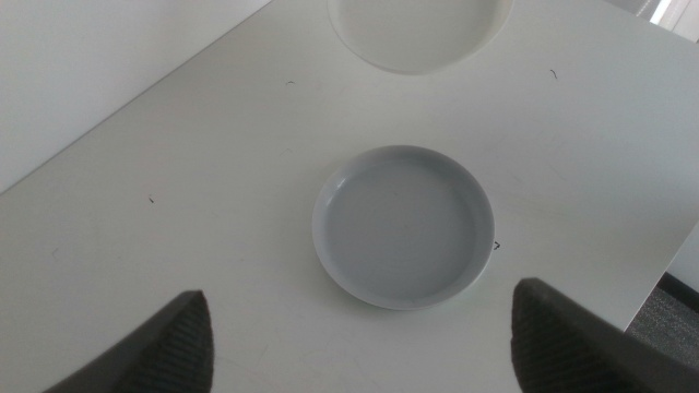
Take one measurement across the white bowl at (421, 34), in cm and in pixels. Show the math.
Physical size ~ 15.8 cm
Edges: (340, 37), (493, 37)
Apparent size = 493 - 340 = 153 px
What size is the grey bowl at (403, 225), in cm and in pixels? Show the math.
Physical size ~ 18.0 cm
Edges: (330, 276), (476, 179)
Apparent size = sqrt((476 - 330)**2 + (276 - 179)**2) = 175 px
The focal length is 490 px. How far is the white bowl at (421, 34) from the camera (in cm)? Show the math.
Depth = focal length * physical size / apparent size = 490 * 15.8 / 153 = 50.6 cm
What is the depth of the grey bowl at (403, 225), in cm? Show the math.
Depth = focal length * physical size / apparent size = 490 * 18.0 / 175 = 50.4 cm
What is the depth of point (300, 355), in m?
0.464
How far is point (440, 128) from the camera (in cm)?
60.3
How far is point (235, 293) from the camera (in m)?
0.505
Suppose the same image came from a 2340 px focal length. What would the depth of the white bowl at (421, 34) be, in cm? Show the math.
Depth = focal length * physical size / apparent size = 2340 * 15.8 / 153 = 241.6 cm
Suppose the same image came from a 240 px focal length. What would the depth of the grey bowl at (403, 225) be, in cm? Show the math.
Depth = focal length * physical size / apparent size = 240 * 18.0 / 175 = 24.7 cm
